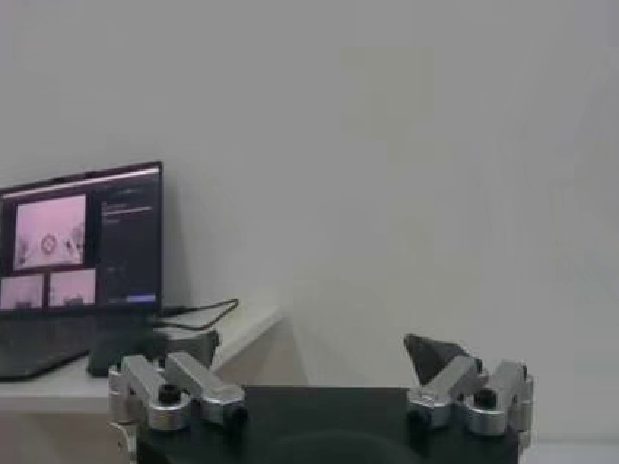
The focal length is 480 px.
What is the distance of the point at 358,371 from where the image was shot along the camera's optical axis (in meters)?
0.72

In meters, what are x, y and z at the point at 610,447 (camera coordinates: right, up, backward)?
(0.377, -0.269, -0.610)

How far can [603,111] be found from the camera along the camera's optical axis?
0.62m

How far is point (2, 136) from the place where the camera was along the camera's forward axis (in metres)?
0.90

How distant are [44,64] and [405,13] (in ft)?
2.14

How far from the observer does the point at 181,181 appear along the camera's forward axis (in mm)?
792

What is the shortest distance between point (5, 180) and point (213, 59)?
48.5 cm

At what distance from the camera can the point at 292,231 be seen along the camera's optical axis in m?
0.74

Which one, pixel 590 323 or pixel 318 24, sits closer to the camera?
pixel 590 323

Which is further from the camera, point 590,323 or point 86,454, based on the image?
point 86,454

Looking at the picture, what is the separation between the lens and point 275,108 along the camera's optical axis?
74.3 centimetres

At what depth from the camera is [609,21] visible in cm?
61.4

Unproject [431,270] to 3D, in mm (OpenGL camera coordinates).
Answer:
(172, -54, -686)

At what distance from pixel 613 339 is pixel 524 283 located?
0.12m

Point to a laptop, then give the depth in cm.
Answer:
[73, 269], 80.0 cm

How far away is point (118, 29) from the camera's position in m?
0.82

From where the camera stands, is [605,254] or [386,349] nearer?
[605,254]

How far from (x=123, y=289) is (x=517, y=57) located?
0.68 metres
